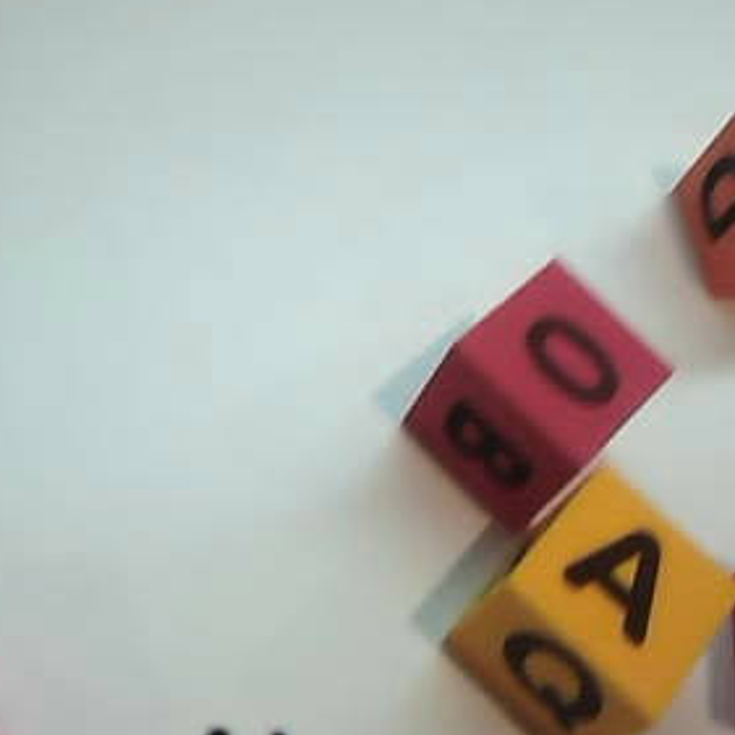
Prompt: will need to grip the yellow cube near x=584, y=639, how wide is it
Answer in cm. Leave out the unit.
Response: 7.0

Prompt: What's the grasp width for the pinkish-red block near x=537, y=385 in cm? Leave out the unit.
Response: 7.0

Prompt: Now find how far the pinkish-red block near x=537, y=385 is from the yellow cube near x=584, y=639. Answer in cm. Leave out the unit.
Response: 7.2

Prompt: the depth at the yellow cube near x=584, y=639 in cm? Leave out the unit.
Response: 30.4

